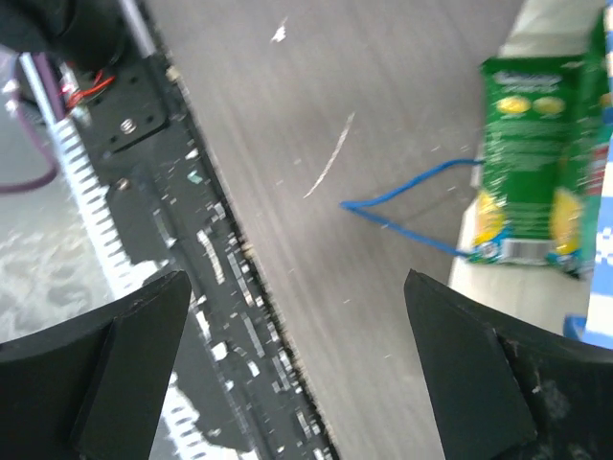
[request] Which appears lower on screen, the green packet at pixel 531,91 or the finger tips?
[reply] the finger tips
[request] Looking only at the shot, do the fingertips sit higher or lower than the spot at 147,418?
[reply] higher
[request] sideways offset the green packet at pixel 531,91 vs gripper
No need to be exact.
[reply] right 17cm
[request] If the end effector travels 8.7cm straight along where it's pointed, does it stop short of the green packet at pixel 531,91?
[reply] yep
